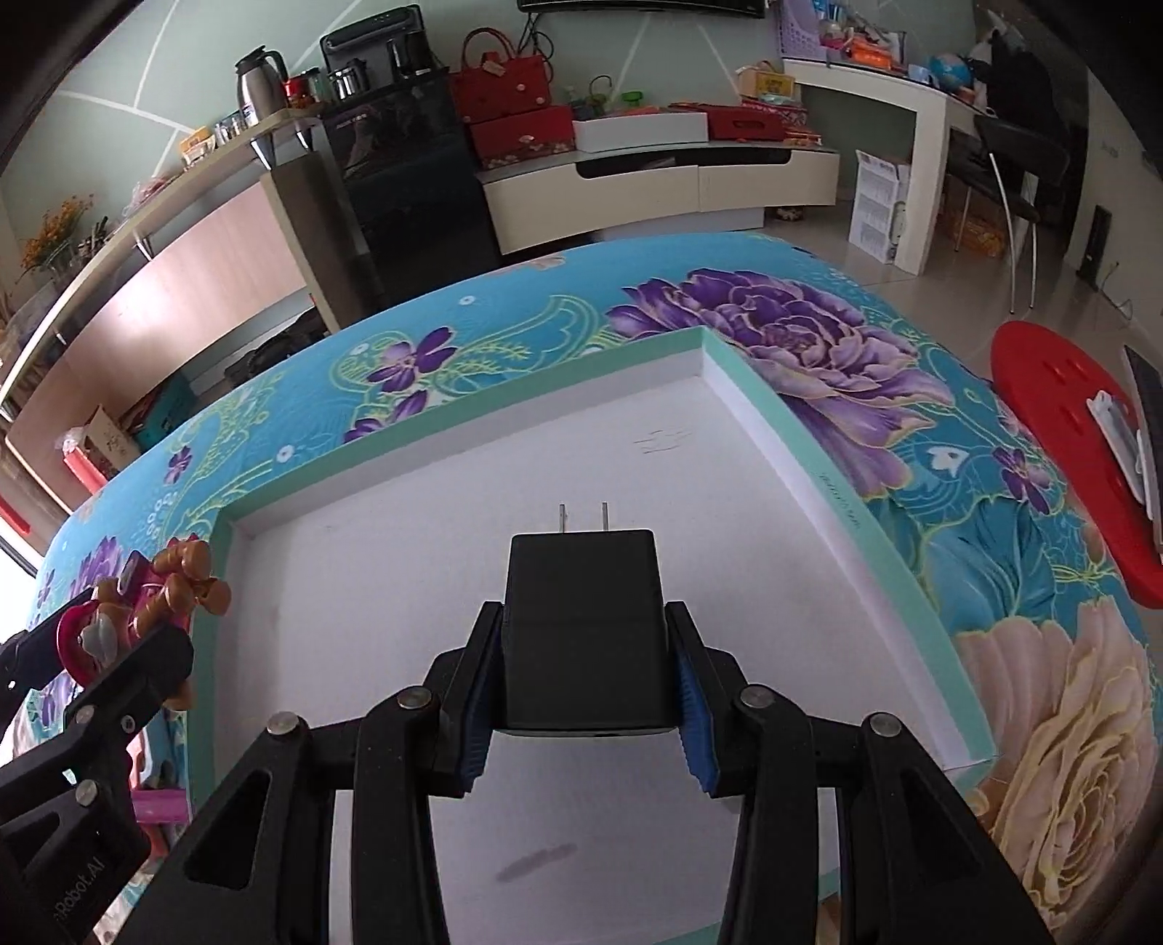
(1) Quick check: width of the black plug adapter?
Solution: 3.7 centimeters.
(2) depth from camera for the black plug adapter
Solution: 9.5 centimeters.
